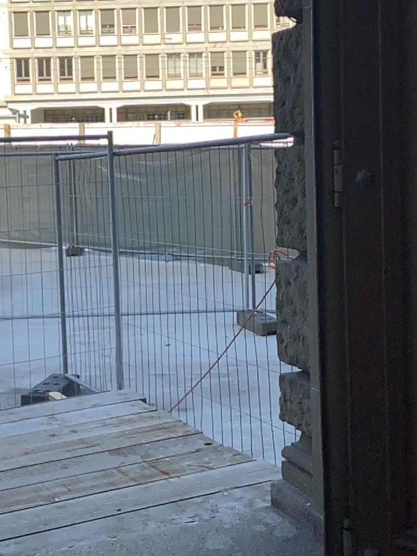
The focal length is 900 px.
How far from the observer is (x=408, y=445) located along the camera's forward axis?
9.97 ft

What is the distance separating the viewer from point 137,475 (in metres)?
4.56

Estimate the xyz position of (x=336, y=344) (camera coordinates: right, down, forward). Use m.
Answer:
(0.44, 0.22, 3.14)

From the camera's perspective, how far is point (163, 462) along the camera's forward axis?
4725mm

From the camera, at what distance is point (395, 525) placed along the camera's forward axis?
3.11 metres

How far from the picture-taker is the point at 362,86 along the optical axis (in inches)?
116

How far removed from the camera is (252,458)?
478 centimetres

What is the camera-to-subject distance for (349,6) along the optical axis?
2956 millimetres

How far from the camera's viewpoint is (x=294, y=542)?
3.74 m

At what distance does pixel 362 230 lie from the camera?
304 cm
